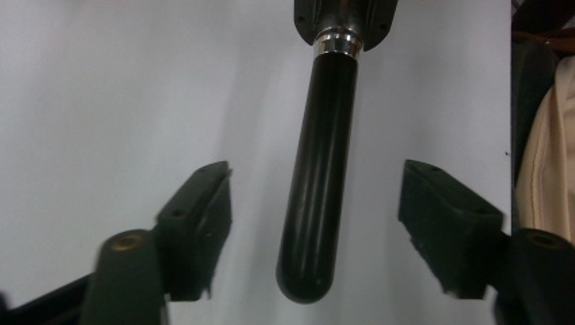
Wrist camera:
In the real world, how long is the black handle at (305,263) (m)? Approximately 0.079 m.
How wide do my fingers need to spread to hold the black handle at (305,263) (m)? I'd say 0.015 m.
